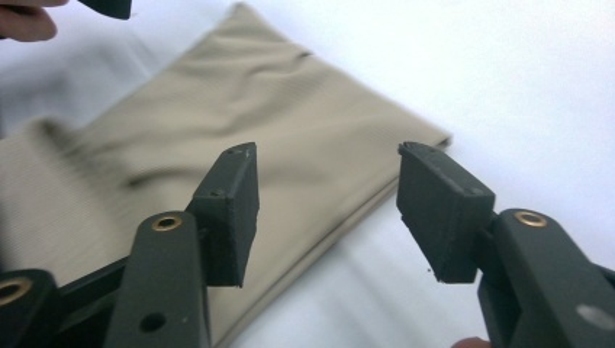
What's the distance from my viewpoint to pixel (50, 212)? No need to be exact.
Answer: The camera is 18 cm from pixel (50, 212).
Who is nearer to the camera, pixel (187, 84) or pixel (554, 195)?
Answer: Pixel (554, 195) is nearer the lens.
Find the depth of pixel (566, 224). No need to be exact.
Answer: Approximately 15 cm.
